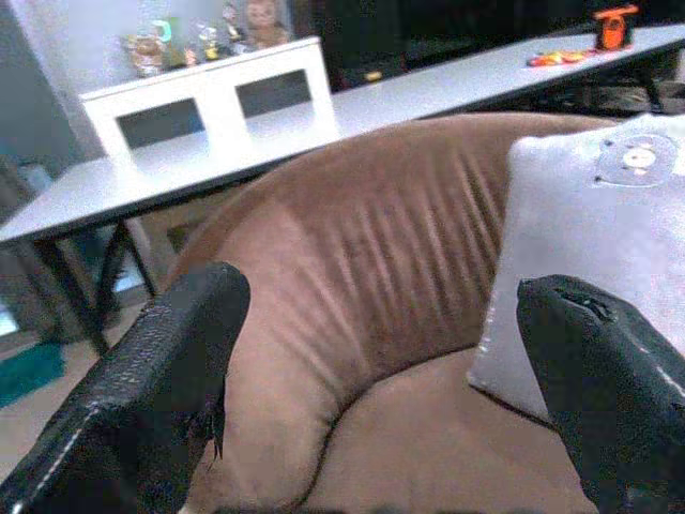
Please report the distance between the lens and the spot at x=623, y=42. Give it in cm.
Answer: approx. 101.0 cm
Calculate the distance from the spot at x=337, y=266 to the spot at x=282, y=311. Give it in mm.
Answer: approx. 115 mm
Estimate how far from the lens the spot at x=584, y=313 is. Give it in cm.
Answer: approx. 7.6 cm
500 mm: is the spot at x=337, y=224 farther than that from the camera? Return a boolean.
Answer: true
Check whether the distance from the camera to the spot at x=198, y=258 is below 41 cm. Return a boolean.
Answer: false
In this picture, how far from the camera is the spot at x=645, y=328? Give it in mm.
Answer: approx. 69 mm
